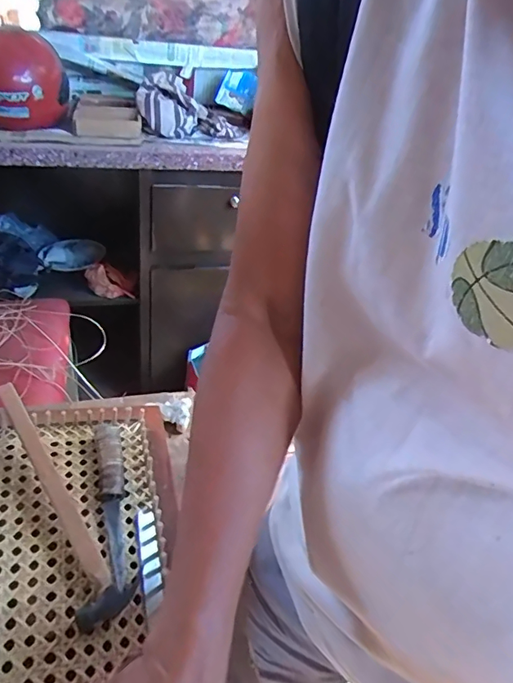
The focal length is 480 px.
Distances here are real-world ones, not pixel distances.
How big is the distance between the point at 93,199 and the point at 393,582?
1.322 m

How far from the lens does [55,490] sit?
0.493 meters

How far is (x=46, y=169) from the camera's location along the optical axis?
1.095 meters

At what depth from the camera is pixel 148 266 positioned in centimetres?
133.8

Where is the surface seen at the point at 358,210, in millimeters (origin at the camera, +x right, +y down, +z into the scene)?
(46, -60, 215)

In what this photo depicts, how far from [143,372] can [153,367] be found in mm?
45

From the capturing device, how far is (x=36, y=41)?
125.9 centimetres

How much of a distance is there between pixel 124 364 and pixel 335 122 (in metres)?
1.342

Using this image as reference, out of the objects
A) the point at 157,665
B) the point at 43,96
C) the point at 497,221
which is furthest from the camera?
the point at 43,96

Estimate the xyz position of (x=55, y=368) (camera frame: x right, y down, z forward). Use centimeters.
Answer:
(-44.4, 5.9, 104.2)

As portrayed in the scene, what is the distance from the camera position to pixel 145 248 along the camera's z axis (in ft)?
4.269

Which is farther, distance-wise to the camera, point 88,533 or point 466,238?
point 88,533

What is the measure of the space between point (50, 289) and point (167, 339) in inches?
16.42

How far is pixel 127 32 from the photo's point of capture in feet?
5.014

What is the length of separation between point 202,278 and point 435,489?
57.92 inches

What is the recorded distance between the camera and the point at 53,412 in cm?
56.3

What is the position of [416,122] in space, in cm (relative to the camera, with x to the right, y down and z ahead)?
(6.1, -8.5, 18.2)

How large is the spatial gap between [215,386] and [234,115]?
53.65 inches

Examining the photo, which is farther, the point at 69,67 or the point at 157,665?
the point at 69,67

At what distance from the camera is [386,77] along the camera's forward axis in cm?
18.8

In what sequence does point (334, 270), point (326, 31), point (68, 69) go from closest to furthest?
point (326, 31) < point (334, 270) < point (68, 69)

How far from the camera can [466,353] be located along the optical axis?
0.198m

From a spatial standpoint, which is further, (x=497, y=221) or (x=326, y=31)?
(x=326, y=31)
